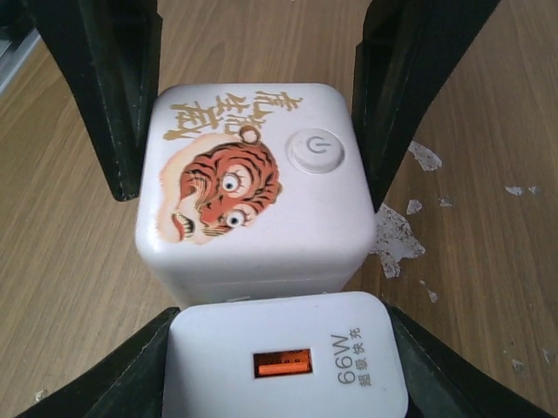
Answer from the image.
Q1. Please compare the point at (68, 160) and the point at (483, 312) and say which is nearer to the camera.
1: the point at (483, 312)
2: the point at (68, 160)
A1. 1

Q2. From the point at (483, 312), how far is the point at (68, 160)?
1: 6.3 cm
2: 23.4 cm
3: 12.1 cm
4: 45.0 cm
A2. 2

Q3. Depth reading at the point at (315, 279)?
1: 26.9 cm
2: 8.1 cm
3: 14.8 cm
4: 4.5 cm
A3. 2

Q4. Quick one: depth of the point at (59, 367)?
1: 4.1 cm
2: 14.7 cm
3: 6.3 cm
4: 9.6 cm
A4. 2

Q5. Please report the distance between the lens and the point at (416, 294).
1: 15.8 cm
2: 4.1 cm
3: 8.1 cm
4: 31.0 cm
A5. 1

